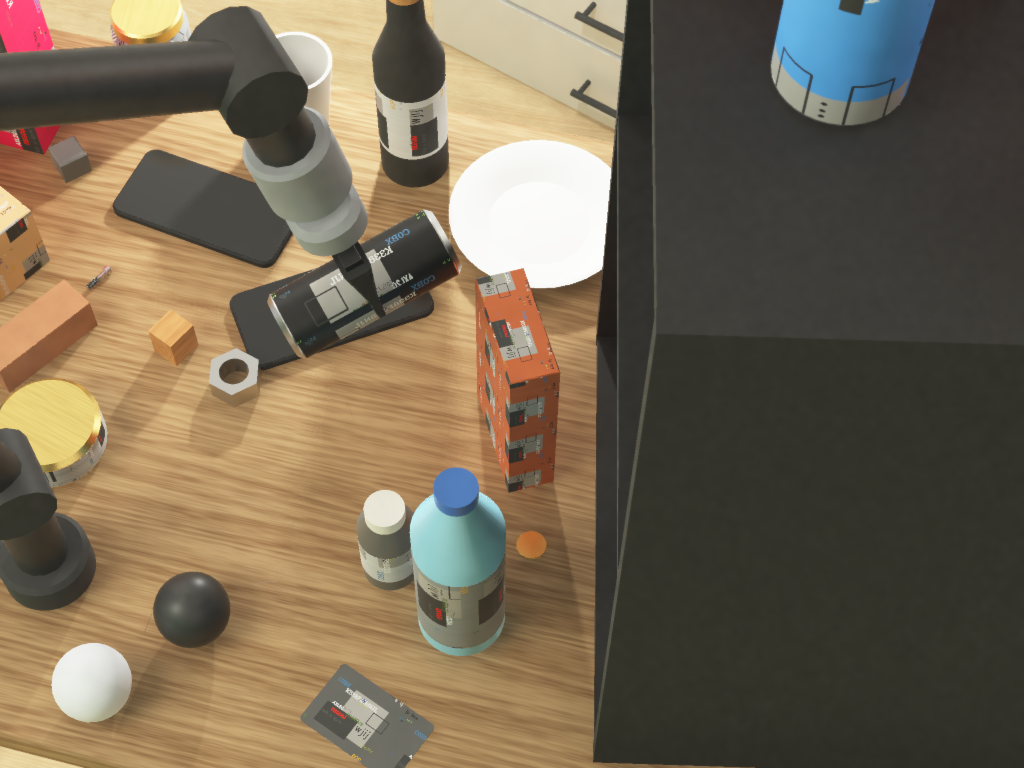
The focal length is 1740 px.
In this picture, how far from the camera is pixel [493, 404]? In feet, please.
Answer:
4.4
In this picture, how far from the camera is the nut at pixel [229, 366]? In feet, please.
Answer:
4.7
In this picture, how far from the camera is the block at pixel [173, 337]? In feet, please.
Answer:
4.6
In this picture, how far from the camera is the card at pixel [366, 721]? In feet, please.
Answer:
4.2
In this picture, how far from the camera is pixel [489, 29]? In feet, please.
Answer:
8.4
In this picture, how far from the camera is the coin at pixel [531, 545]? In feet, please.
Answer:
4.4
